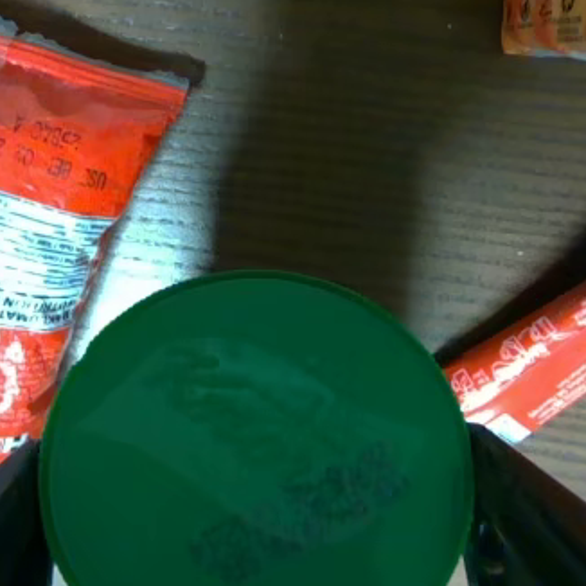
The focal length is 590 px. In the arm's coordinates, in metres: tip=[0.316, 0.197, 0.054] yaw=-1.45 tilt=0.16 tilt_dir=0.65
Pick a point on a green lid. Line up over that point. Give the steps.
Green lid: pixel (257, 462)
Going straight down, the gripper lands at: (263, 330)
Offset right in the picture ≈ 0.003 m
Offset up in the picture ≈ 0.018 m (as if seen from straight overhead; perspective puts the point's pixel below the landing spot)
Picture right, in the arm's axes = (cos(yaw), sin(yaw)) = (cos(-1.45), sin(-1.45)) = (0.121, -0.993)
Picture up, in the arm's axes = (-sin(yaw), cos(yaw)) = (0.993, 0.121)
Move = offset right · picture right + offset up · picture up = 0.003 · (0.121, -0.993) + 0.018 · (0.993, 0.121) = (0.018, -0.001) m
Target = tip + move = (0.316, 0.197) + (0.018, -0.001) = (0.334, 0.196) m
Distance to move = √(0.018² + (-0.001)²) = 0.018 m
Lined up before the move (within 0.02 m)? 0.018 < 0.02, so yes
